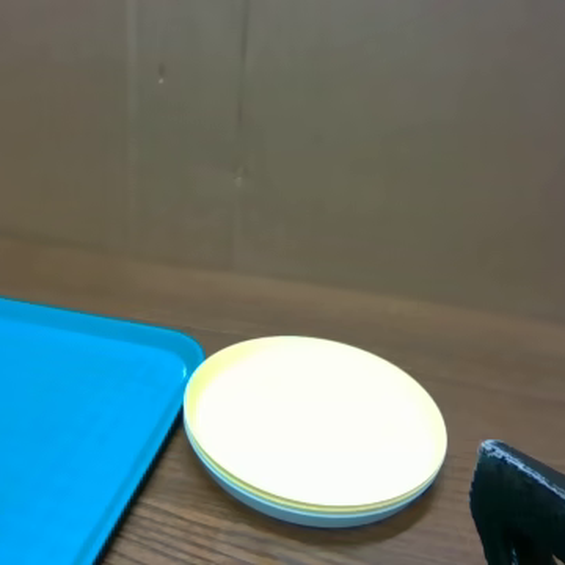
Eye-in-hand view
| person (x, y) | No person in this image |
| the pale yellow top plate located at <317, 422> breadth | 6.9 inches |
